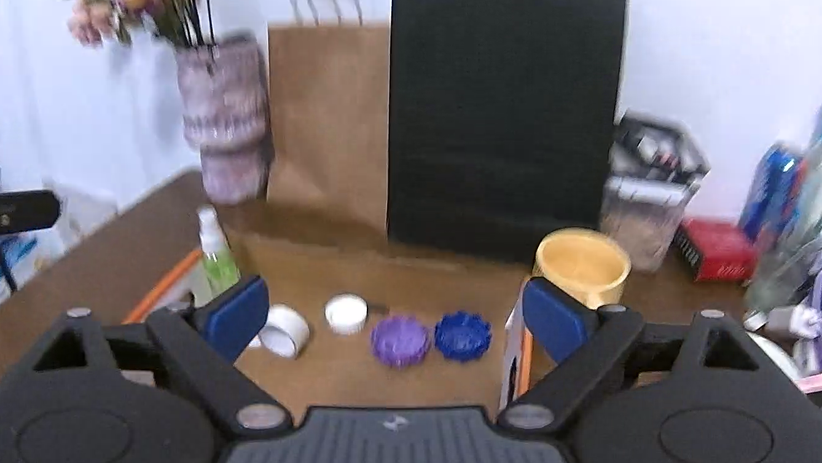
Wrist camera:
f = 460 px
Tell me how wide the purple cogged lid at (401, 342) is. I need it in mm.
54 mm

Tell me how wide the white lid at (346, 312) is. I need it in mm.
42 mm

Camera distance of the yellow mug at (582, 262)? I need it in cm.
43.9 cm

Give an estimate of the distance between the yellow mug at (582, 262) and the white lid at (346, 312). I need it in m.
0.245 m

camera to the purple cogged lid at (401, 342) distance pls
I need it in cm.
40.0 cm

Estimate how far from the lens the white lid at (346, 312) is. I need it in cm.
44.3 cm

